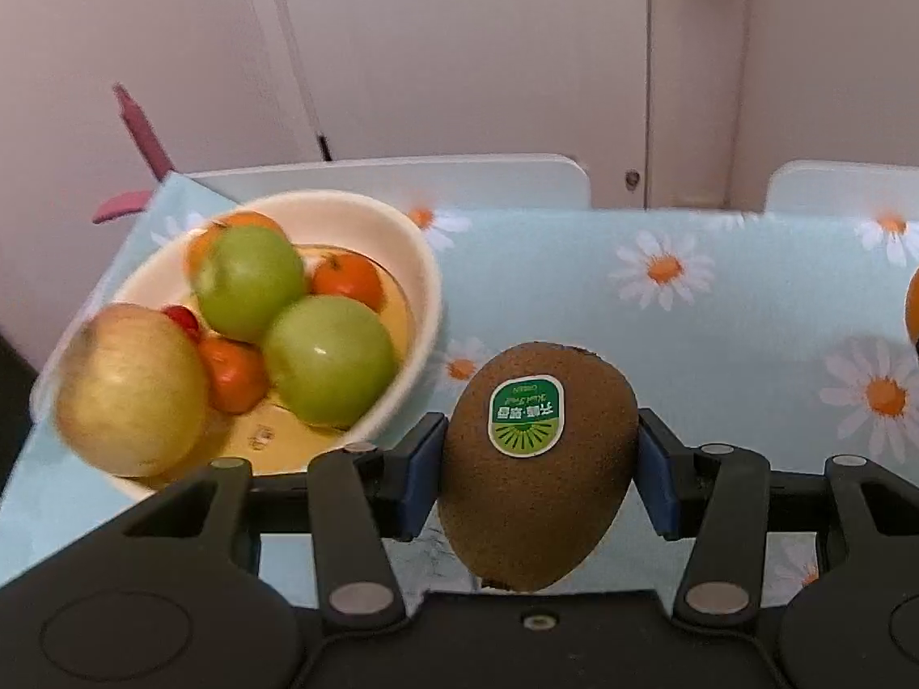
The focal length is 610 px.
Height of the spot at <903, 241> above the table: 0.00 metres.
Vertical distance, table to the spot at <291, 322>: 0.06 metres.
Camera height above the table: 0.22 metres.
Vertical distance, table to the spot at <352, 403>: 0.03 metres.
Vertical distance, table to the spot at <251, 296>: 0.06 metres.
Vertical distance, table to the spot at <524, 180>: 0.02 metres.
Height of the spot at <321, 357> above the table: 0.05 metres.
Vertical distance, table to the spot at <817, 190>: 0.02 metres.
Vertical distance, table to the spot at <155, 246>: 0.03 metres.
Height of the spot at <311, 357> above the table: 0.05 metres.
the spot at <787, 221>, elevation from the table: 0.00 metres.
